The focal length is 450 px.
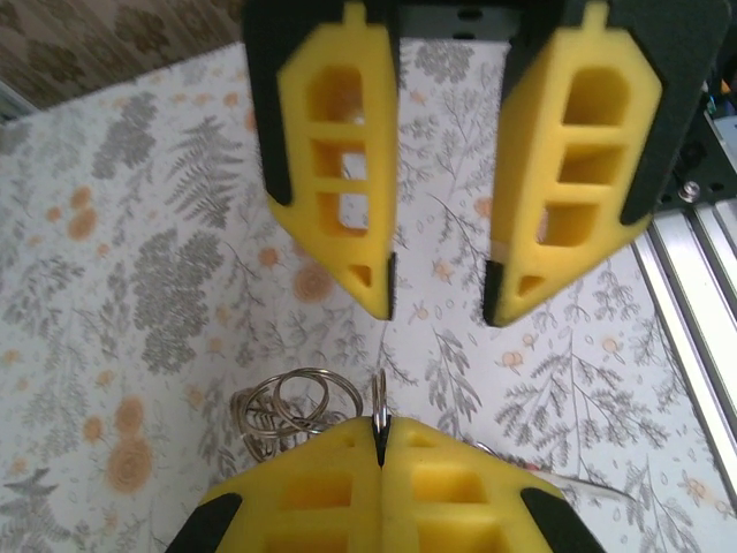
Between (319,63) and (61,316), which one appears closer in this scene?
(319,63)

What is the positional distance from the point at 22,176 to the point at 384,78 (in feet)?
2.217

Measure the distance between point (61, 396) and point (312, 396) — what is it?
25.9 centimetres

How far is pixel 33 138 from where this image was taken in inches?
23.53

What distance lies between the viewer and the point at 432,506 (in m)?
0.061

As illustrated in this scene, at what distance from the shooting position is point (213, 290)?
16.64 inches

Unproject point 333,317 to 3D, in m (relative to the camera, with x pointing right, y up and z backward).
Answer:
(-0.033, -0.034, -0.379)

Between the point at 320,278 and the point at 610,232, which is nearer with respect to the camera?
the point at 610,232

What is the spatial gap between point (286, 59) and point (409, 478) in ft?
0.244

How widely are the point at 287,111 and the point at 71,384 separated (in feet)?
1.501

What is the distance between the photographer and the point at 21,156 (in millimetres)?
591

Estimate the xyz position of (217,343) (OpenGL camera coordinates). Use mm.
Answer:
(-139, -60, -400)

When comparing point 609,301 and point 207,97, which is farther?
point 207,97

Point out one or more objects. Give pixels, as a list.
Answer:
- small ring (380, 403)

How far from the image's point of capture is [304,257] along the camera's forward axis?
0.409 meters

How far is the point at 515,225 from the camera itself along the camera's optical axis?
0.089 meters

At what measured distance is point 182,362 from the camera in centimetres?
40.2

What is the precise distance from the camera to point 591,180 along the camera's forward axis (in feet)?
0.296
